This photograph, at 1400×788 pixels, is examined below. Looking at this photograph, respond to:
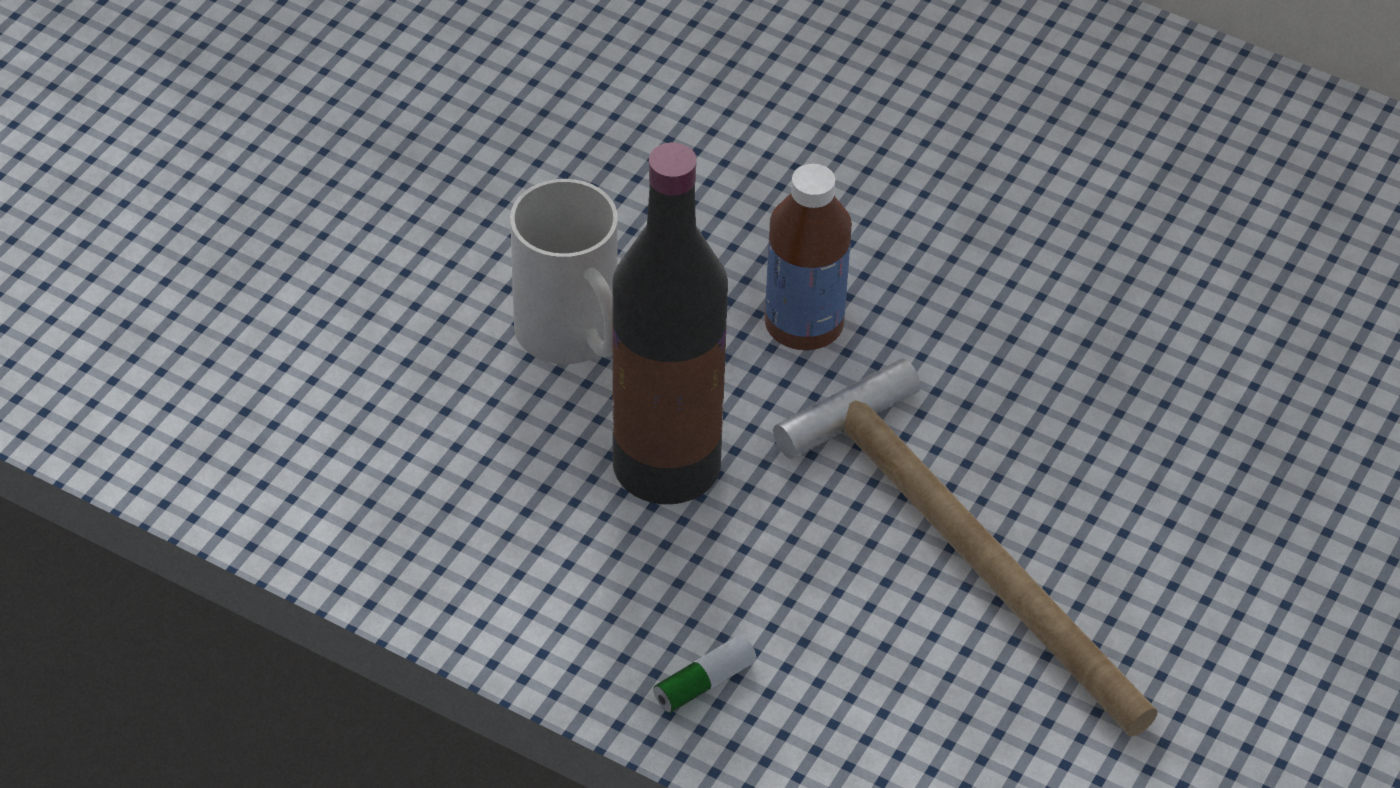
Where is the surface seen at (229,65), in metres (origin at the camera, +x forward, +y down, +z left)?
(2.550, -0.255, 0.365)

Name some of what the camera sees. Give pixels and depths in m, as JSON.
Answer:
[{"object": "mug", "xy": [564, 270], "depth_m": 2.282}, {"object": "bottle", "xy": [808, 262], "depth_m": 2.300}]

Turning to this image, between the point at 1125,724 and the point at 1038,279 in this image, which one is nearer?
the point at 1125,724

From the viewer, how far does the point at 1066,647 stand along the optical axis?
217.6 centimetres

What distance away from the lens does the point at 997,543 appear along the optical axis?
7.318ft

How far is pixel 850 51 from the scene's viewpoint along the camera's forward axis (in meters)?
2.574

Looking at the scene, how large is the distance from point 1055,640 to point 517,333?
460 millimetres

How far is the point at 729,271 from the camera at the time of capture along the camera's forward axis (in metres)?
2.420

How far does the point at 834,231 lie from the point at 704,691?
0.347 m

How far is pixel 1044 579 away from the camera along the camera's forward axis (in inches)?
88.20

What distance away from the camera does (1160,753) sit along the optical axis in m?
2.149

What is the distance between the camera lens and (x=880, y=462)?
228.4cm

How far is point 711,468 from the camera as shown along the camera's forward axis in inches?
89.40

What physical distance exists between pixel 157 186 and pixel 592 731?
594 mm

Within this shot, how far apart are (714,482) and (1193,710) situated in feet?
1.207

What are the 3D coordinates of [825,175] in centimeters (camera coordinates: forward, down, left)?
(228.1, -15.2, -8.7)

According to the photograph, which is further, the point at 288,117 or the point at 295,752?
the point at 288,117

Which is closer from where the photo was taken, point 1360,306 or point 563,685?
point 563,685
